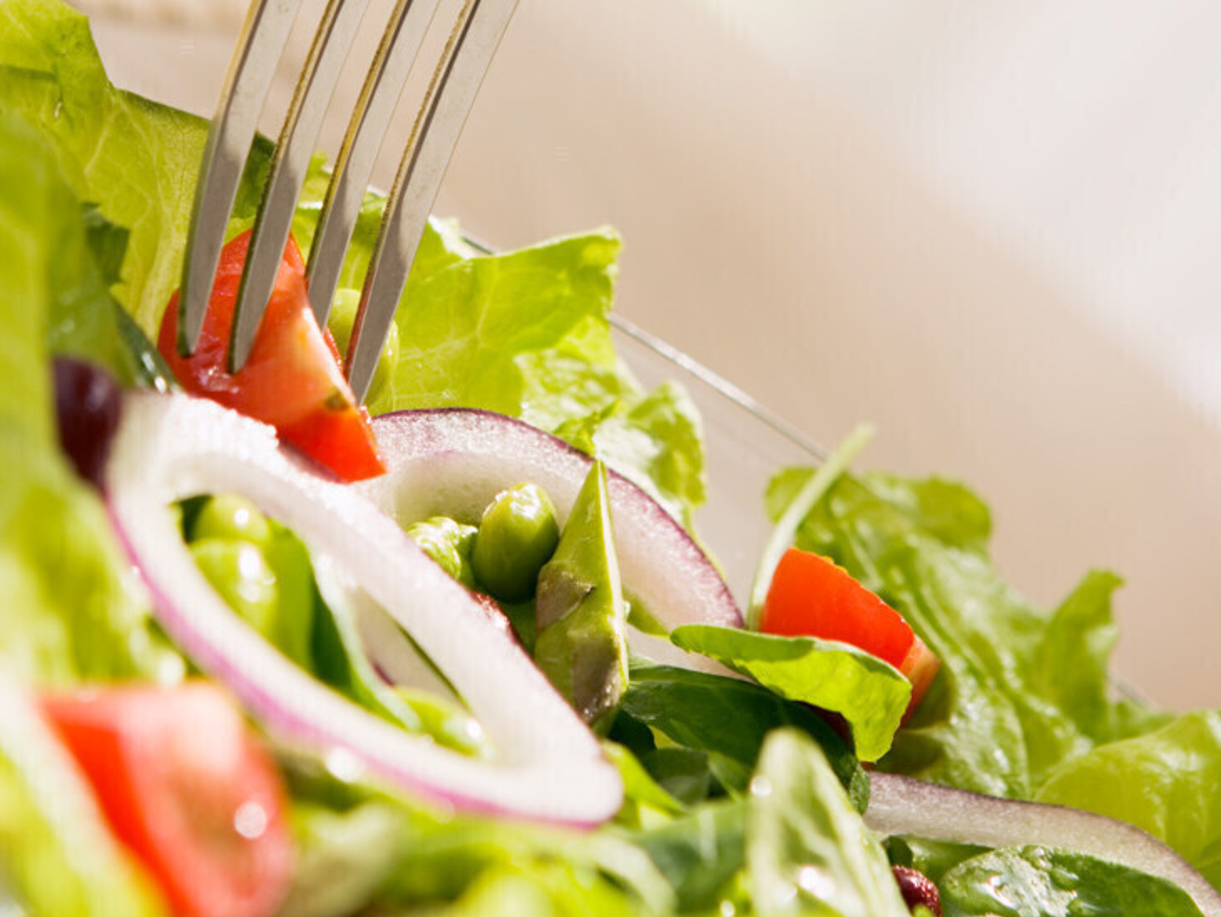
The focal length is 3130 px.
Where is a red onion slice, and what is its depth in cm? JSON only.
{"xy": [373, 573], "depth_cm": 30.3}
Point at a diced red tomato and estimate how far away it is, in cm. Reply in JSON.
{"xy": [280, 368], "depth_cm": 33.4}
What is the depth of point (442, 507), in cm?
35.1
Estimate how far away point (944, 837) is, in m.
0.346
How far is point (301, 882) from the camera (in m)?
0.253
